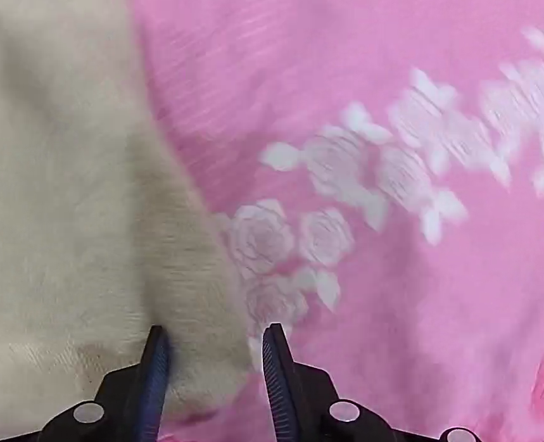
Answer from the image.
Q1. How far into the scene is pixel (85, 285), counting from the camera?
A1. 13.5 cm.

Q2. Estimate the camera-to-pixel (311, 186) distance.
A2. Pixel (311, 186) sits about 14.7 cm away.

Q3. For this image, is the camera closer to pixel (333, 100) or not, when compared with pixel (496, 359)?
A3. no

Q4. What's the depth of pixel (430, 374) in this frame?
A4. 12.8 cm, roughly.

